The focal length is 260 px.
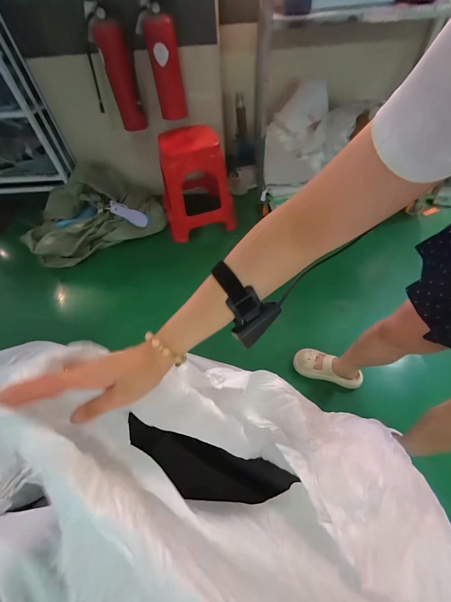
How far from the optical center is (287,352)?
1174 millimetres

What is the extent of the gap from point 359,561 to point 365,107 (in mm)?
1875

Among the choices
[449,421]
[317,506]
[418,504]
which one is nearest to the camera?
[418,504]

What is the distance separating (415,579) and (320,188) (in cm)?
39.7

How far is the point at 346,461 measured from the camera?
407 millimetres

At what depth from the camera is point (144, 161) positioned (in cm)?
159.9

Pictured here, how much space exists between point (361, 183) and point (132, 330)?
1346mm

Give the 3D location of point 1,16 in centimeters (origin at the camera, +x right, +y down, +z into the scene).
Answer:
(-93.4, -118.6, 109.9)

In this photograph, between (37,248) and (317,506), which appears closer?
(317,506)

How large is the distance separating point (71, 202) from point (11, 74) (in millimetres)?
563

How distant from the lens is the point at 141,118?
130.3cm

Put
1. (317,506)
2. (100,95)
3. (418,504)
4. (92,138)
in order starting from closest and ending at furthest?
(418,504) → (317,506) → (100,95) → (92,138)

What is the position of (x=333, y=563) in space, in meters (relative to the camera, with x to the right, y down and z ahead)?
(0.140, 0.340, 0.341)

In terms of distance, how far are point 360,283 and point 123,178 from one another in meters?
1.35

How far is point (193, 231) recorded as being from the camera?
1506 millimetres

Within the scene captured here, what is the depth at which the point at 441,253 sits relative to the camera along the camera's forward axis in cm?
51.0

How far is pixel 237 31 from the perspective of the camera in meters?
1.41

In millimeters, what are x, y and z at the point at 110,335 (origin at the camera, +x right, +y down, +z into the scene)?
(-597, 178, 1371)

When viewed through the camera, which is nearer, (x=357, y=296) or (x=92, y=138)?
(x=357, y=296)

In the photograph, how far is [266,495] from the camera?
58.1 cm

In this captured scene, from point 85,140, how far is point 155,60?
57.2 centimetres

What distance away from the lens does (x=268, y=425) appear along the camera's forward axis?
1.687 ft

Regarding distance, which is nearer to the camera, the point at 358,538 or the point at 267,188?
the point at 358,538
